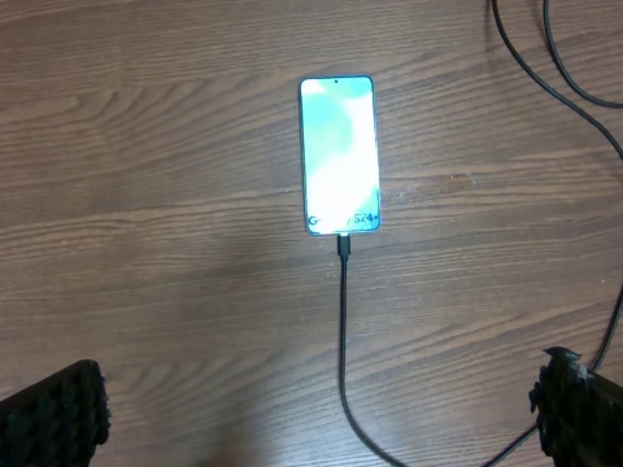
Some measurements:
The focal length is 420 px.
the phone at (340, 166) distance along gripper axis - 34.1 cm.
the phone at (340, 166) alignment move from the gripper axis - 3.2 cm right, then 5.4 cm down.
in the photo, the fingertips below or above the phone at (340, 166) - Below.
